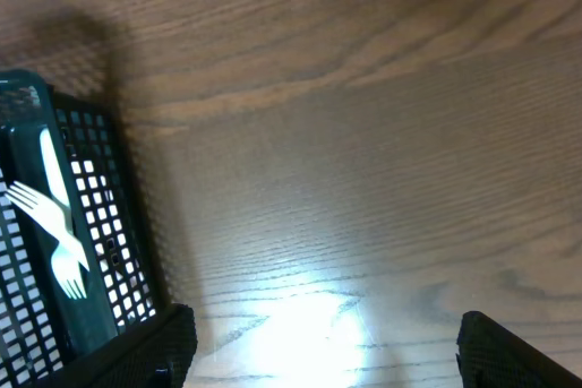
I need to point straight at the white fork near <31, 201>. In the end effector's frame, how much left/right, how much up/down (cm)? The in-plane displacement from the gripper axis to the white fork near <31, 201> amounts to 26 cm left and 6 cm down.
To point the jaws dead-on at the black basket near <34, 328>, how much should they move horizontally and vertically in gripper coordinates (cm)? The gripper should go 26 cm left and 16 cm down.
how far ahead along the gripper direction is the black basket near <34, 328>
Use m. Close to 0.17 m.
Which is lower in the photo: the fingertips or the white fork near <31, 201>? In the photo, the fingertips appear lower than the white fork near <31, 201>.
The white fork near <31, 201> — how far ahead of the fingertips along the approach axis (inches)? 9 in along the approach axis.
